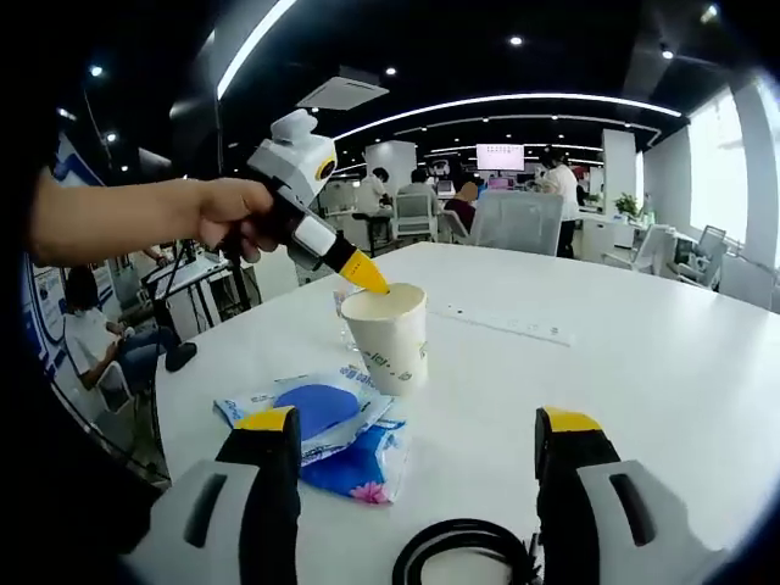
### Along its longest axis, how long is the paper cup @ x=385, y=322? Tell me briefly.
Measured end to end, the paper cup @ x=385, y=322 is approximately 3.3 in.

